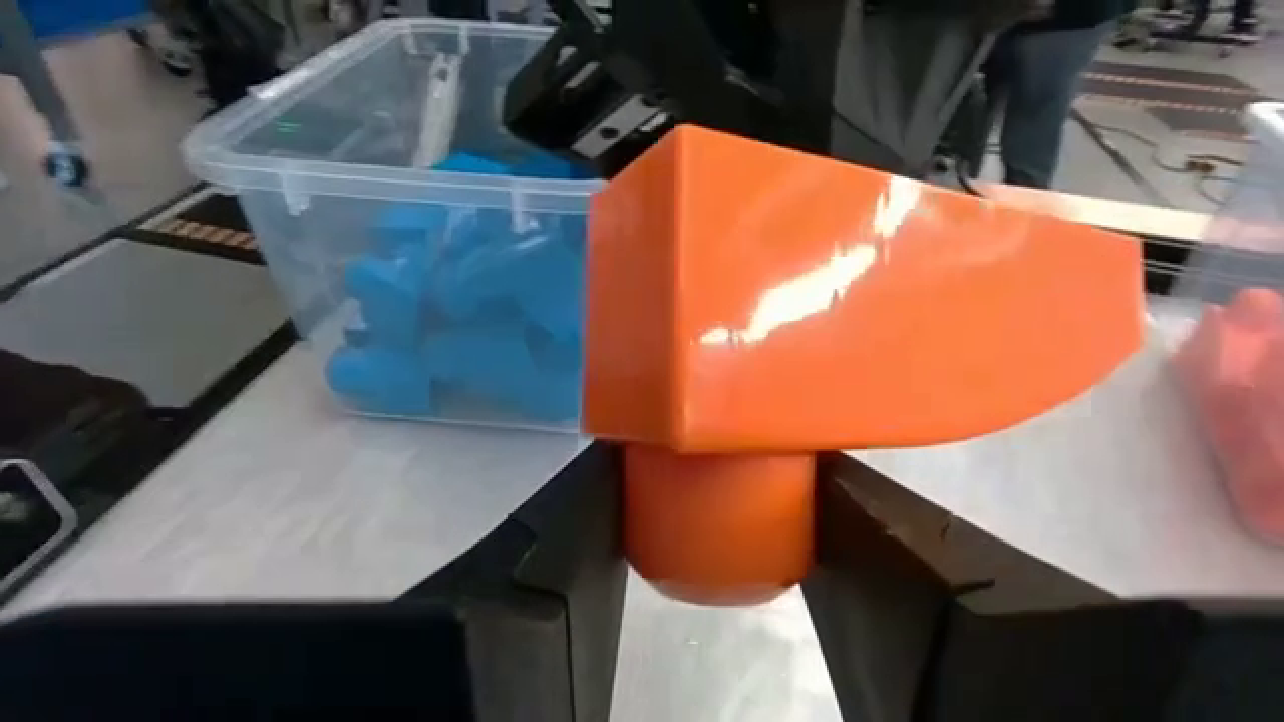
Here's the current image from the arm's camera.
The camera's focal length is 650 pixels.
Which side of the blue block at (376, 378), left or right from the camera's view, can a gripper come in from sideways with no risk of bumping the orange block at (839, 307)?
a: right
b: left
Answer: b
If the camera may only move in a straight line, which of the orange block at (839, 307) or the blue block at (376, 378) is the longer trip to bump?
a: the orange block
b: the blue block
Answer: b
